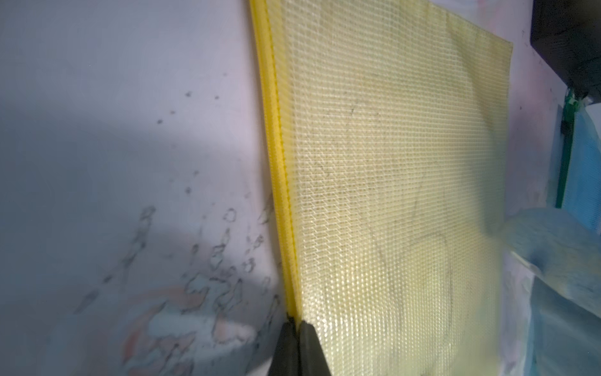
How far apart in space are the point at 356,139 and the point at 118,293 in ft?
0.352

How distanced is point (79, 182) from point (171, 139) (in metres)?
0.027

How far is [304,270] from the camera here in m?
0.092

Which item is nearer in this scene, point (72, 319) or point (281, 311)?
point (72, 319)

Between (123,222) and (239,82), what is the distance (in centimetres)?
5.9

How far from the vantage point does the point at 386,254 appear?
11.8 cm

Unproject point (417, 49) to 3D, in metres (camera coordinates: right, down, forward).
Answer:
(0.067, -0.074, 0.131)

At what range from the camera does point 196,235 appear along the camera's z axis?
0.246 ft

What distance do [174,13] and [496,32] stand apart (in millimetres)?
237

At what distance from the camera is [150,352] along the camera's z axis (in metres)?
0.067

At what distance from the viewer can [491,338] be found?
199 mm

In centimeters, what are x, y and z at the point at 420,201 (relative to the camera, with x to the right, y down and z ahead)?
(7.4, 0.8, 13.4)

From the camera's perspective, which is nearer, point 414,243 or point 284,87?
point 284,87

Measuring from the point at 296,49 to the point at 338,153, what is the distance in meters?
0.044

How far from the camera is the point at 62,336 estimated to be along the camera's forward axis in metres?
0.057

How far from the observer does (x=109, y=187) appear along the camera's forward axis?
0.063 meters

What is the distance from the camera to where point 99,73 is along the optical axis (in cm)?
6.2

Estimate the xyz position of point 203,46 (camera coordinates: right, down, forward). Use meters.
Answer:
(-0.033, -0.045, 0.076)

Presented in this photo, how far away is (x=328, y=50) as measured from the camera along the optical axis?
0.099 meters

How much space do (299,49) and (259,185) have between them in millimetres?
55

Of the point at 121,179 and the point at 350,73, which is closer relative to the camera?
the point at 121,179

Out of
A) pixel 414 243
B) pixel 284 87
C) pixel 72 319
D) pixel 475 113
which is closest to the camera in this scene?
pixel 72 319

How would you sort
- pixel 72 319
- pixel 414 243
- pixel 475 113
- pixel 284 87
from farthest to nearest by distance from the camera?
pixel 475 113, pixel 414 243, pixel 284 87, pixel 72 319
